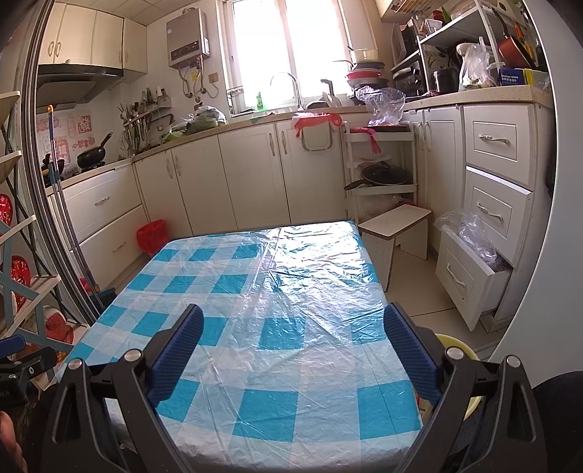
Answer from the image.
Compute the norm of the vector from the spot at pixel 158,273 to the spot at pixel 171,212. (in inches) 50.0 inches
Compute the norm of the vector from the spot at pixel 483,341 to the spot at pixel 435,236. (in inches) 21.5 inches
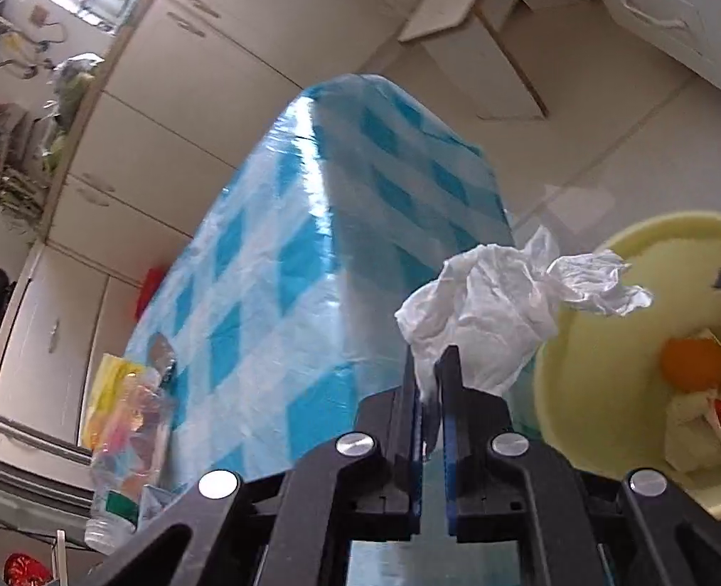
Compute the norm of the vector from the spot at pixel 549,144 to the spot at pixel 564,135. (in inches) 1.3 inches
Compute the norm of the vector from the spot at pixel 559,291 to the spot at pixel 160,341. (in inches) 17.0 inches
